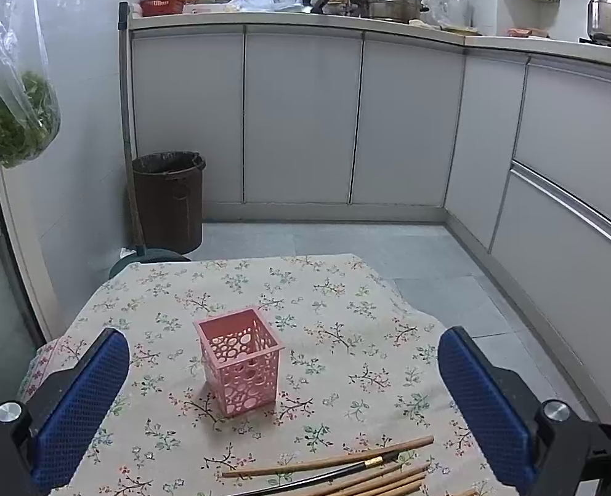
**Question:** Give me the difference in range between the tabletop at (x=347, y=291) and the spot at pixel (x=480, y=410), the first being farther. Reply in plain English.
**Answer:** Taking the spot at pixel (x=480, y=410) as the reference, the tabletop at (x=347, y=291) is farther away by 555 mm.

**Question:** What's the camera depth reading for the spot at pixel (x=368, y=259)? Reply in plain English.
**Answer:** The spot at pixel (x=368, y=259) has a depth from the camera of 1274 mm.

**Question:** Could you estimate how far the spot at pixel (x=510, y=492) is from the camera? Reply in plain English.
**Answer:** From the lens, the spot at pixel (x=510, y=492) is about 312 mm away.

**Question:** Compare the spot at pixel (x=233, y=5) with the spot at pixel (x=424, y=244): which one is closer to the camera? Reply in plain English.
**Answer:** Comparing how far the spot at pixel (x=233, y=5) and the spot at pixel (x=424, y=244) are from the camera, the nearer is the spot at pixel (x=233, y=5).

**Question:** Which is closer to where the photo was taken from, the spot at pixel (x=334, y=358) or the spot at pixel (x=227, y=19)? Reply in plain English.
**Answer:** Comparing the spot at pixel (x=334, y=358) with the spot at pixel (x=227, y=19), the nearer to the camera is the spot at pixel (x=334, y=358).

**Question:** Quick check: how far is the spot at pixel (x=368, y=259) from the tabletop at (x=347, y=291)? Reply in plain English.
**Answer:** The distance of the spot at pixel (x=368, y=259) from the tabletop at (x=347, y=291) is about 649 mm.

